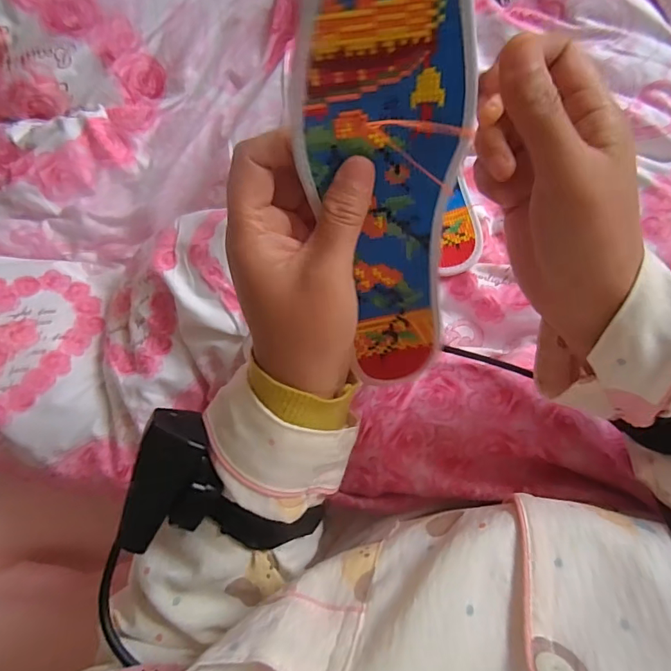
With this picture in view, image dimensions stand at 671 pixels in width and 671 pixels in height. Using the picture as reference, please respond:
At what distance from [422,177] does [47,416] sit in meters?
0.459

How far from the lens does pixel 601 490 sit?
11.92 inches

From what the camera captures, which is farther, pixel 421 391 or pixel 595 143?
pixel 421 391

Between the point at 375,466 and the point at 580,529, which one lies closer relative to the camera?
the point at 580,529

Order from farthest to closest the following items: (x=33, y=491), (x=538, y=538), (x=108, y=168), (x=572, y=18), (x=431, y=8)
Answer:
(x=33, y=491) → (x=108, y=168) → (x=572, y=18) → (x=538, y=538) → (x=431, y=8)

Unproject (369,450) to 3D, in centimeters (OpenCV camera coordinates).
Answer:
(2.5, 7.6, 32.9)

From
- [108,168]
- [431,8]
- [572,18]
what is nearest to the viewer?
[431,8]

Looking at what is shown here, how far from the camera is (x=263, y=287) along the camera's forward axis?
0.710 ft

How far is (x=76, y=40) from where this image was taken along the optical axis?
1.827 feet

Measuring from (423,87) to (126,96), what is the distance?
540 mm

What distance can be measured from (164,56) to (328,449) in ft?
1.794

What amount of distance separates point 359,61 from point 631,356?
0.172m

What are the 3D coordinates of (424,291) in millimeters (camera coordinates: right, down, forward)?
(54, -27, 277)

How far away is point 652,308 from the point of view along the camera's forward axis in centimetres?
19.7

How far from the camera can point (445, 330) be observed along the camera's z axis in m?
0.377

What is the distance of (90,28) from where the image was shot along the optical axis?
54.5 centimetres

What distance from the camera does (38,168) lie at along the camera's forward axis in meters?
0.577

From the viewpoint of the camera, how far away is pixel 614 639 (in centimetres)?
19.9

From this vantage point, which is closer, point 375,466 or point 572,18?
point 375,466

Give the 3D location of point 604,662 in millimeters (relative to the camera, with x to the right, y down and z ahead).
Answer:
(107, 128, 194)

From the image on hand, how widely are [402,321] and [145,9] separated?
528 mm

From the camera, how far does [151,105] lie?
580 millimetres

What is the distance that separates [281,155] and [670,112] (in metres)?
0.363
